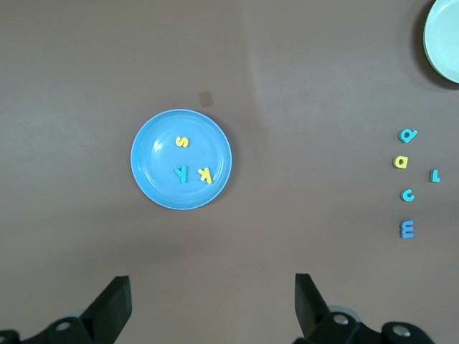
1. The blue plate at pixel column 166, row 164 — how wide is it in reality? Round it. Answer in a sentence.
The estimated width of the blue plate at pixel column 166, row 164 is 20 cm.
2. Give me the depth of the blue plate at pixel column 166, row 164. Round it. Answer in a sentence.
The camera is separated from the blue plate at pixel column 166, row 164 by 56 cm.
